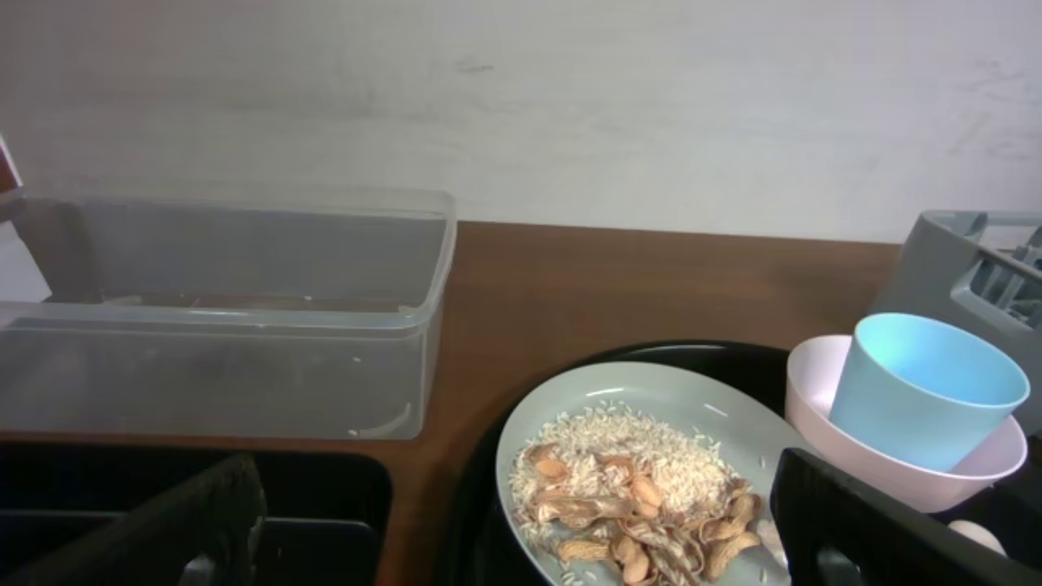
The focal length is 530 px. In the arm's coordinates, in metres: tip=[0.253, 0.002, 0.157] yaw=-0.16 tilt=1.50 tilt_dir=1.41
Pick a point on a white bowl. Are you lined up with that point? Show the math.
White bowl: at (932, 490)
Spot straight below the gripper: below the image
Error right in the image ≈ 0.223 m
Error up in the image ≈ 0.122 m
Image right, in the arm's axes = (cos(yaw), sin(yaw)) = (cos(-0.16), sin(-0.16)) = (0.987, -0.159)
Image up, in the arm's axes = (-sin(yaw), cos(yaw)) = (0.159, 0.987)
Move = error right × image right + error up × image up = 0.223 × (0.987, -0.159) + 0.122 × (0.159, 0.987) = (0.239, 0.085) m
Goal = tip + move = (0.253, 0.002) + (0.239, 0.085) = (0.492, 0.087) m
Length of the move = √(0.239² + 0.085²) = 0.254 m
Lined up (within 0.02 m)? 0.254 ≥ 0.02, so no
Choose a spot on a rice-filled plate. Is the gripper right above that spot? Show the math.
Rice-filled plate: at (639, 454)
Spot straight below the gripper: below the image
Error right in the image ≈ 0.072 m
Error up in the image ≈ 0.139 m
Image right, in the arm's axes = (cos(yaw), sin(yaw)) = (cos(-0.16), sin(-0.16)) = (0.987, -0.159)
Image up, in the arm's axes = (-sin(yaw), cos(yaw)) = (0.159, 0.987)
Move = error right × image right + error up × image up = 0.072 × (0.987, -0.159) + 0.139 × (0.159, 0.987) = (0.093, 0.126) m
Goal = tip + move = (0.253, 0.002) + (0.093, 0.126) = (0.346, 0.128) m
Length of the move = √(0.093² + 0.126²) = 0.157 m
Lined up (within 0.02 m)? 0.157 ≥ 0.02, so no
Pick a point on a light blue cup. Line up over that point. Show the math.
Light blue cup: at (906, 412)
Spot straight below the gripper: below the image
Error right in the image ≈ 0.199 m
Error up in the image ≈ 0.134 m
Image right, in the arm's axes = (cos(yaw), sin(yaw)) = (cos(-0.16), sin(-0.16)) = (0.987, -0.159)
Image up, in the arm's axes = (-sin(yaw), cos(yaw)) = (0.159, 0.987)
Move = error right × image right + error up × image up = 0.199 × (0.987, -0.159) + 0.134 × (0.159, 0.987) = (0.218, 0.101) m
Goal = tip + move = (0.253, 0.002) + (0.218, 0.101) = (0.471, 0.103) m
Length of the move = √(0.218² + 0.101²) = 0.240 m
Lined up already (within 0.02 m)? 0.240 ≥ 0.02, so no
